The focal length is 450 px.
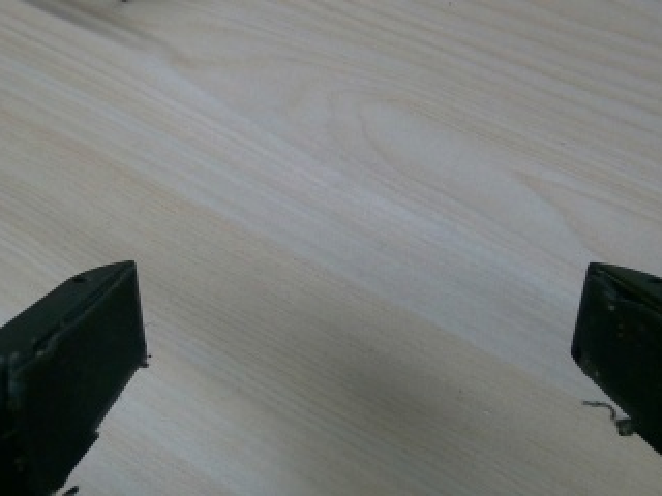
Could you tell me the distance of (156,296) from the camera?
16.7cm

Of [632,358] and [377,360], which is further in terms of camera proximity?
[377,360]

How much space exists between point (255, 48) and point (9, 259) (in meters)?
0.136

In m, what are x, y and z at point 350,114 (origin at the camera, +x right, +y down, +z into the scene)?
(0.008, -0.056, 0.190)

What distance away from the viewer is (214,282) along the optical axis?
0.553 feet

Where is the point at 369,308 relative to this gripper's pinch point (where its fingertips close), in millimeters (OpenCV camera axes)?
(8, 16, 52)

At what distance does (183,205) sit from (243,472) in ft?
0.332

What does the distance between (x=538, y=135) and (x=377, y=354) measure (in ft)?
0.365

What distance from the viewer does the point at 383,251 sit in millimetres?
171

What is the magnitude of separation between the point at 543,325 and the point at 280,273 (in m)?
0.096

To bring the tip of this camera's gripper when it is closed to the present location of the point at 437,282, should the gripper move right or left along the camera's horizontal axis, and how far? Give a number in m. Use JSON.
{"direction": "right", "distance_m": 0.034}

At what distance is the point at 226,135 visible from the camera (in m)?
0.188

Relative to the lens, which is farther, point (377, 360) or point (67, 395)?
point (377, 360)

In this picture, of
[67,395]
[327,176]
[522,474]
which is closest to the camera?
[67,395]

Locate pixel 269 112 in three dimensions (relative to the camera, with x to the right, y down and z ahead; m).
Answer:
(-0.026, -0.058, 0.191)

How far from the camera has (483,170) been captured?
0.181m

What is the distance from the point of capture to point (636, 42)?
19.9cm

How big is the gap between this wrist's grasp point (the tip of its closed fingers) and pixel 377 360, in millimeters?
58

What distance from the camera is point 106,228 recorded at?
6.94 inches

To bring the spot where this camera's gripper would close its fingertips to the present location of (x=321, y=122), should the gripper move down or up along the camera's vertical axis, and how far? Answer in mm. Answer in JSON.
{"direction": "up", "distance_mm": 59}

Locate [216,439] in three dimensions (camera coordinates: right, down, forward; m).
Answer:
(-0.039, 0.065, 0.151)

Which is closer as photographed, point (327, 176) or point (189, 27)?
point (327, 176)

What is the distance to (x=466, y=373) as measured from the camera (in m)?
0.157

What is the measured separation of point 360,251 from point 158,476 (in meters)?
0.105

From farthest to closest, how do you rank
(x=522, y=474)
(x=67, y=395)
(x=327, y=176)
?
1. (x=327, y=176)
2. (x=522, y=474)
3. (x=67, y=395)

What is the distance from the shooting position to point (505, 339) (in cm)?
16.0

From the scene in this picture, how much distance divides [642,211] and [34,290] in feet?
0.773
